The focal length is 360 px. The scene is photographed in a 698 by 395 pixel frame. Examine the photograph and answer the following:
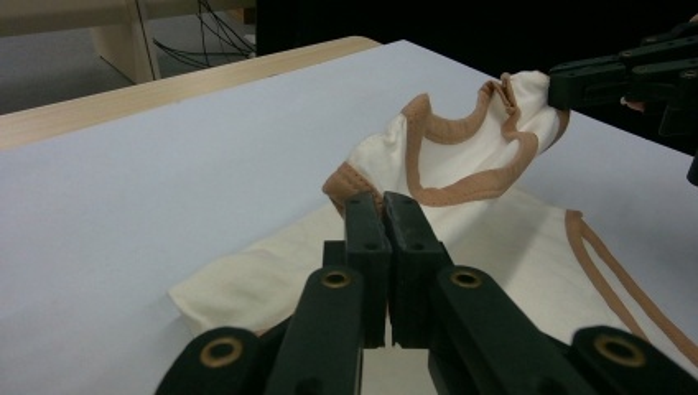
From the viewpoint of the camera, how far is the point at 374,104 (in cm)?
41.6

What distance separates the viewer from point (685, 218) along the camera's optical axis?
1.103 feet

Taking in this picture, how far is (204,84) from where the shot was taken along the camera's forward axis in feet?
1.437

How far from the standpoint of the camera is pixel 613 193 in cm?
35.0

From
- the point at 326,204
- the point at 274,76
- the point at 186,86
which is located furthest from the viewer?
the point at 274,76

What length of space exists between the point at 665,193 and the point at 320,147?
14.08 inches

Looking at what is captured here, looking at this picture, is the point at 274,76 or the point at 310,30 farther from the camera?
the point at 310,30

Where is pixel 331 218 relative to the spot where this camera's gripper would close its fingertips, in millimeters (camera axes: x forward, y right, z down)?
(156, -22, 9)

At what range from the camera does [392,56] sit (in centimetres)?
53.6

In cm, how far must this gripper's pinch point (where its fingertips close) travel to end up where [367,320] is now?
4.1

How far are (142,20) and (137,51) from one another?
14.6 cm

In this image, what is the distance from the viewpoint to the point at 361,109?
402 mm

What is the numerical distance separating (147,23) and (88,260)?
1549mm

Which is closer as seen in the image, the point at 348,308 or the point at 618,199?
the point at 348,308

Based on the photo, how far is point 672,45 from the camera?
0.719 ft

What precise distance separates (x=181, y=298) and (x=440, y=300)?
18.2 cm

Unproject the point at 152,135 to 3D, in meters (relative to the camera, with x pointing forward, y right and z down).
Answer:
(0.315, -0.173, -0.055)

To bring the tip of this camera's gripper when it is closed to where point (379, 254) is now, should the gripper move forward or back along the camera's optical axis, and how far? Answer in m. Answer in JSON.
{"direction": "back", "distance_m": 0.035}

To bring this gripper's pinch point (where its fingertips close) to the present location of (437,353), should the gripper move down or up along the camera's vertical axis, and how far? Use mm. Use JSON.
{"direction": "down", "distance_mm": 24}

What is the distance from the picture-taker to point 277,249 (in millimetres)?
240

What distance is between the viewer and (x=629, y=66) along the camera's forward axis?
0.222m

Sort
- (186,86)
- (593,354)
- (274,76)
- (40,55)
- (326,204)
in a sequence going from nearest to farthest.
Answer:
(593,354), (326,204), (186,86), (274,76), (40,55)

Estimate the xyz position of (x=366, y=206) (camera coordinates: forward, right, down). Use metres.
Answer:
(0.106, 0.006, 0.003)

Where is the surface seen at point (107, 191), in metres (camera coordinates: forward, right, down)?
(0.258, -0.174, -0.004)

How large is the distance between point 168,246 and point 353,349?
0.699 feet

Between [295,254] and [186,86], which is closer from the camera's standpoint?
[295,254]

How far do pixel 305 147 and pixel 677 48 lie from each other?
0.887 ft
